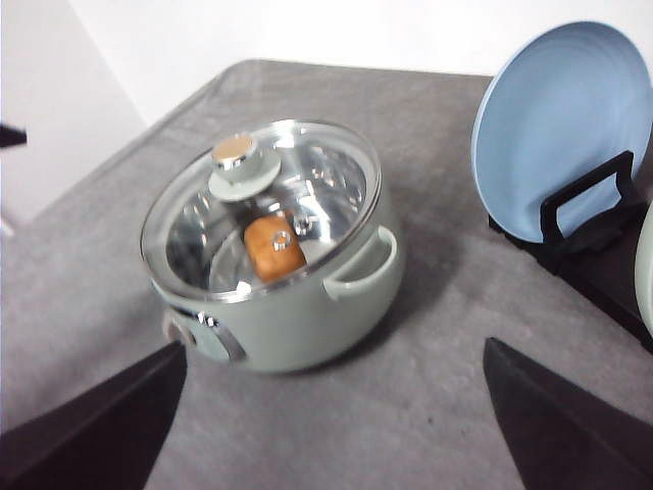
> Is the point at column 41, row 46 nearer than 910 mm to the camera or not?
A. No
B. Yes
A. No
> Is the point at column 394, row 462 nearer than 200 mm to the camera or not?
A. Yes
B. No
B. No
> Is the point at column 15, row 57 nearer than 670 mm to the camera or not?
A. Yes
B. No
B. No
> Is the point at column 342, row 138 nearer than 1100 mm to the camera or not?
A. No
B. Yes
B. Yes
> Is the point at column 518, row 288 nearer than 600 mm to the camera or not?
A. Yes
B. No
A. Yes
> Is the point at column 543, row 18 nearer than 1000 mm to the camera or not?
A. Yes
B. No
A. Yes
